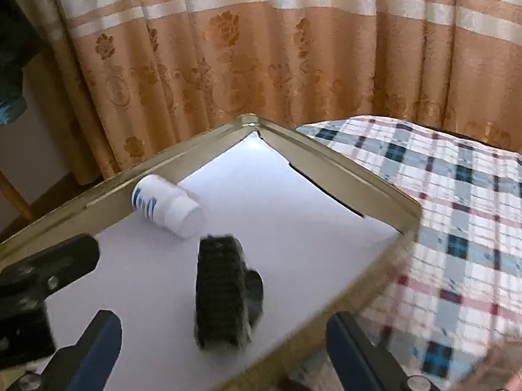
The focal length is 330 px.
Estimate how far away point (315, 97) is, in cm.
61.0
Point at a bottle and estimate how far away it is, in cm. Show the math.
Position in the image: (165, 204)
Edges: (134, 187), (203, 225)
Span in pixels = √((203 - 134)² + (225 - 187)²) = 79 px
Actual span ≈ 6.8 cm
Distance = focal length · actual span / span in pixels = 330 · 6.8 / 79 = 28.4 cm
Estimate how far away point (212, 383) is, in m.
0.181
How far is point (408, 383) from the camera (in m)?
0.068
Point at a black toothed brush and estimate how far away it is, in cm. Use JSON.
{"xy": [228, 294], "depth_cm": 17.7}
